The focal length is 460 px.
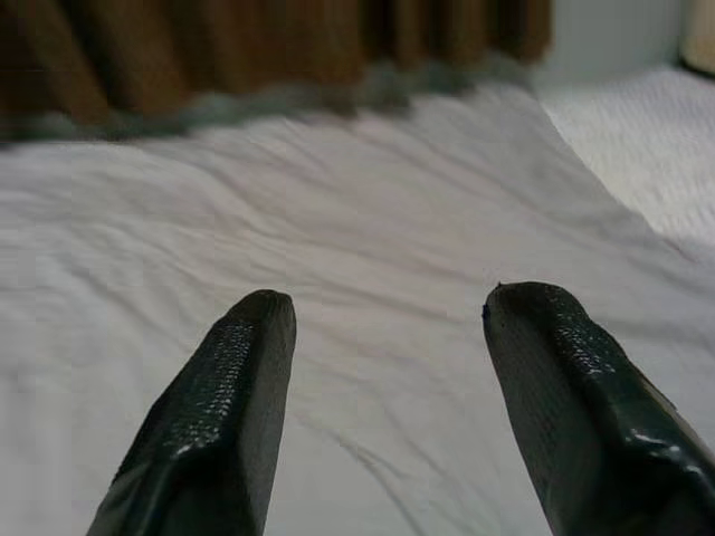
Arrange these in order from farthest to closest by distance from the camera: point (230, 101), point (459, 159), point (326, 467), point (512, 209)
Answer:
point (230, 101) > point (459, 159) > point (512, 209) > point (326, 467)

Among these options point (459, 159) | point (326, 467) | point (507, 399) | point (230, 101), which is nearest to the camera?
point (507, 399)

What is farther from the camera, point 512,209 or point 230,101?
point 230,101

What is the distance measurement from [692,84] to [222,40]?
1.005 meters

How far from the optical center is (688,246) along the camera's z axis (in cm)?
56.2

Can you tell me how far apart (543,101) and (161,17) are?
0.819 metres

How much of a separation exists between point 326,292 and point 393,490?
250mm

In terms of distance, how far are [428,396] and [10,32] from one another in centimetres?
100.6

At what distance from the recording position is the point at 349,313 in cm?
50.5

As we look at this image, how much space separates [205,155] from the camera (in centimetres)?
88.0

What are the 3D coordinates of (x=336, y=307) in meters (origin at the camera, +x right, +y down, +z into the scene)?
(-0.028, 0.047, 0.515)

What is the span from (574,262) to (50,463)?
552 millimetres

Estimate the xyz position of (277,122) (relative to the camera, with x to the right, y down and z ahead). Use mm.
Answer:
(-183, -314, 982)

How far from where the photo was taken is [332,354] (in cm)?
45.9

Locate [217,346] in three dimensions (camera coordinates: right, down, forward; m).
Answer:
(-0.023, 0.013, 0.072)

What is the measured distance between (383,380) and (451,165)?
45.7 centimetres

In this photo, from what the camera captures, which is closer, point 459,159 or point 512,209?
point 512,209

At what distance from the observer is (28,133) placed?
0.937m

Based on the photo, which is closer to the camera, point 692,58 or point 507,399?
point 507,399

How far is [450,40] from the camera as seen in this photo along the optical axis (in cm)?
90.2

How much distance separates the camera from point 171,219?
27.93 inches

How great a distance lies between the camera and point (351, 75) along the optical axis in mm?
868

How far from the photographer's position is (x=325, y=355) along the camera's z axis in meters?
0.458
